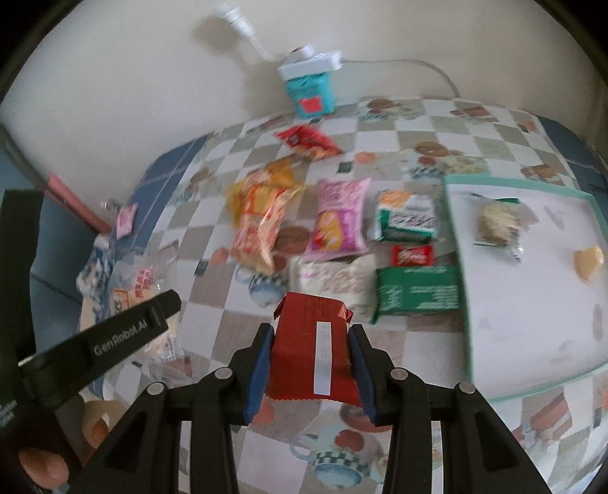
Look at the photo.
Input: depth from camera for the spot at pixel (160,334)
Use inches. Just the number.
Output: 3.8
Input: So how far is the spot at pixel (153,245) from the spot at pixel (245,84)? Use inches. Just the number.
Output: 15.8
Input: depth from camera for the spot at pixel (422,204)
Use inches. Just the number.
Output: 8.3
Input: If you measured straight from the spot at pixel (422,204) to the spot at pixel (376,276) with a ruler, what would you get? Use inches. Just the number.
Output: 3.6
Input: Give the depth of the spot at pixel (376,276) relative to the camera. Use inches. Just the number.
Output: 8.0
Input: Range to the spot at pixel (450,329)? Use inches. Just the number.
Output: 6.9
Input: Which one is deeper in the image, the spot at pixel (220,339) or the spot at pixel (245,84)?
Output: spot at pixel (245,84)
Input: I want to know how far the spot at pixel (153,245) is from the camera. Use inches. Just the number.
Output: 14.3
